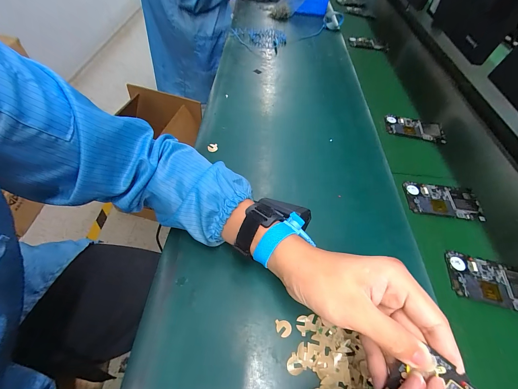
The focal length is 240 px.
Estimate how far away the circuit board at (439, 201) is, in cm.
41.1
